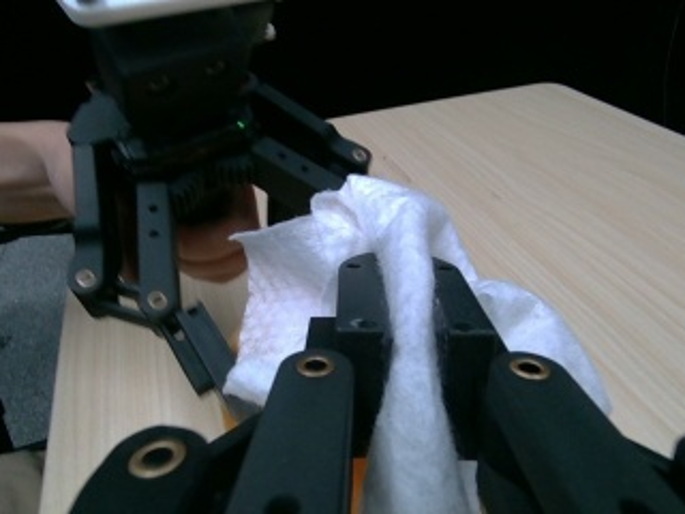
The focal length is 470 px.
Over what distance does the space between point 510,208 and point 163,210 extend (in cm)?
30.8

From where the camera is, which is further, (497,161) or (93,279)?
(497,161)

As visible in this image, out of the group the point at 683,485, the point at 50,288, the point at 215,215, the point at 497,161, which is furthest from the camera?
the point at 50,288

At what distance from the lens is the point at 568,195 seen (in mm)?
401

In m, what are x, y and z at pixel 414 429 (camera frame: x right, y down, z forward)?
(0.011, 0.026, 0.070)

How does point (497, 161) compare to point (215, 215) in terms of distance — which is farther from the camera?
point (497, 161)

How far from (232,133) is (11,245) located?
1662mm

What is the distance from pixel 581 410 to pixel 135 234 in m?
0.164

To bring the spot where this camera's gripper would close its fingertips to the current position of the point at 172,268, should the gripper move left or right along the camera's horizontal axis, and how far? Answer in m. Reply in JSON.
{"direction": "left", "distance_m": 0.063}

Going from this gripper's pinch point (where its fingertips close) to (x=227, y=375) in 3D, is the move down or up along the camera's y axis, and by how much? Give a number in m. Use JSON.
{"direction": "down", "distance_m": 0.023}

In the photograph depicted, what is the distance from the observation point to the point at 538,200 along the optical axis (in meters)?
0.397

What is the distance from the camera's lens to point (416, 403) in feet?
0.237

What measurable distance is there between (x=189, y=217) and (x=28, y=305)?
134.1 centimetres

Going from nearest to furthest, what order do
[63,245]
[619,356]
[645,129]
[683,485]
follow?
[683,485] → [619,356] → [645,129] → [63,245]

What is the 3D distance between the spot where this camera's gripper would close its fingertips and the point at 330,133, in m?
0.094

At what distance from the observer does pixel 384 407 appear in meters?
0.074

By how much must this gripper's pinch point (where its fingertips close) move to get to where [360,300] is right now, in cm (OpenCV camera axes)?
(-0.7, 0.1, -3.2)

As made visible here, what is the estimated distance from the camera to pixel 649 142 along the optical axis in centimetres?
47.8

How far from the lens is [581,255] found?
335 millimetres

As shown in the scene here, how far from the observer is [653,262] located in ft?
1.072

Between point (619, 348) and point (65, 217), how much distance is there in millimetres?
330

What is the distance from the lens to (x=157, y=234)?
15.3 centimetres

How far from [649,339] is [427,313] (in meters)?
0.253

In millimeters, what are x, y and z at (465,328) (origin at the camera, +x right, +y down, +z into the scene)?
(20, 11, 73)

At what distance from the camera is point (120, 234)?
175 mm

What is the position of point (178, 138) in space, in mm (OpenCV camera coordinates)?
(-60, -43, 171)

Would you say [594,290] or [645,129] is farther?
[645,129]
